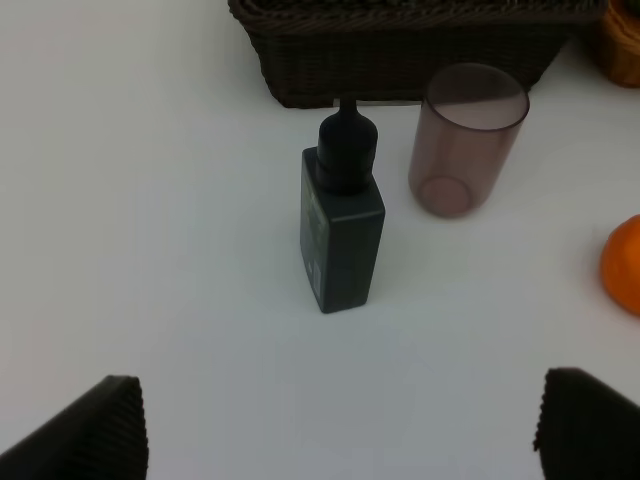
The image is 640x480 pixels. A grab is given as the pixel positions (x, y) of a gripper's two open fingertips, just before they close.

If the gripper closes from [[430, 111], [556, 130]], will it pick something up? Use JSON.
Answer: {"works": false, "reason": "finger_hits_object"}

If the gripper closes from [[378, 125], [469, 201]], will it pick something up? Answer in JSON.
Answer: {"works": false, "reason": "slips"}

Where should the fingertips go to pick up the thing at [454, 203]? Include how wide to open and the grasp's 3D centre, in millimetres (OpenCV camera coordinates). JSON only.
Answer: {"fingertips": [[402, 115], [531, 150]], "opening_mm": 90, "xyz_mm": [97, -76, 420]}

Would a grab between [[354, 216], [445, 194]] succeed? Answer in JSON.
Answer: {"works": false, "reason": "misses"}

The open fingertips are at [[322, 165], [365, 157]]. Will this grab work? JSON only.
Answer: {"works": false, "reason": "too_narrow"}

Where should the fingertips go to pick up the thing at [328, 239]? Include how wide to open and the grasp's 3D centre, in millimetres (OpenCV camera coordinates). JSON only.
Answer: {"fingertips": [[300, 177], [392, 160]], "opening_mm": 55, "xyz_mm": [12, -42, 343]}

